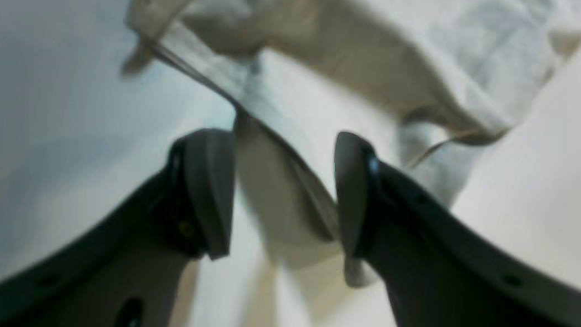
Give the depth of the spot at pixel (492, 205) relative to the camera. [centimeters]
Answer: 20.5 cm.
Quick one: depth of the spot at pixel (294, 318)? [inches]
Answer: 6.4 in.
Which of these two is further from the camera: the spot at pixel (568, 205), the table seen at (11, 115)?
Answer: The spot at pixel (568, 205).
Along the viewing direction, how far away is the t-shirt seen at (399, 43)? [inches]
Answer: 7.0 in.
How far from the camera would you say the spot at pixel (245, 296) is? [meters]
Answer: 0.157 m.
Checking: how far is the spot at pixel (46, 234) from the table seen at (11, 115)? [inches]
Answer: 2.3 in.
